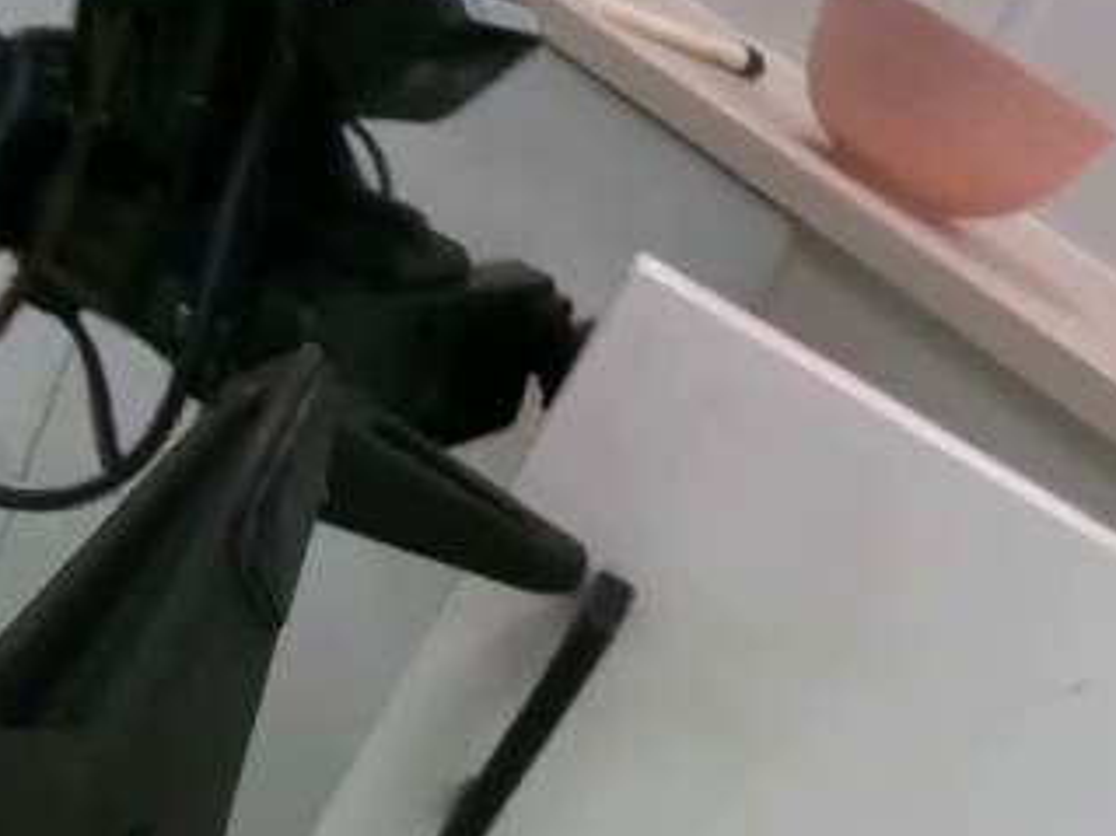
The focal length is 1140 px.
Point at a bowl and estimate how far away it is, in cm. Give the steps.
Location: (963, 138)
Edges: (813, 46), (1054, 188)
Span in the image = √((1054 − 813)² + (188 − 46)²) = 280 px
Actual span ≈ 12.3 cm
Depth = focal length × actual span / span in the image = 1140 × 12.3 / 280 = 50.1 cm
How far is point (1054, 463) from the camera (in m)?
0.399
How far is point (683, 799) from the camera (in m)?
0.289
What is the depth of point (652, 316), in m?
0.263
